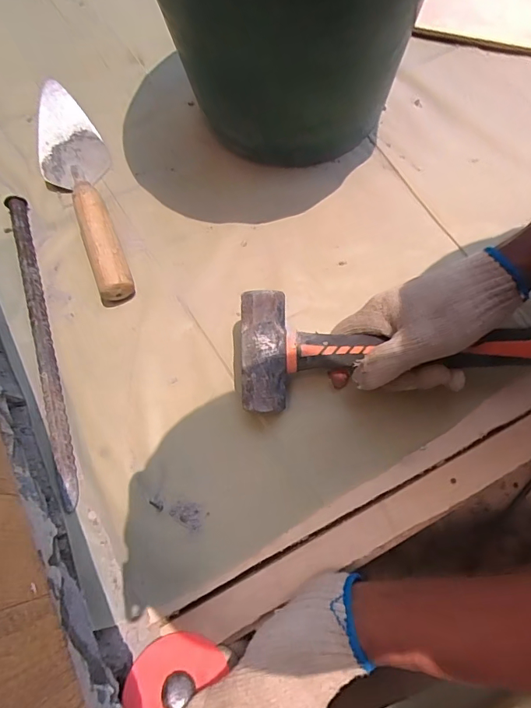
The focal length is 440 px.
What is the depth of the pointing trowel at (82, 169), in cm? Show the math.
Opposite edges: (41, 92), (134, 288)
Actual span ≈ 22.7 cm
Apparent span = √((134 − 41)² + (288 − 92)²) = 217 px
Distance = focal length × actual span ÷ apparent span = 440 × 22.7 ÷ 217 = 46.0 cm
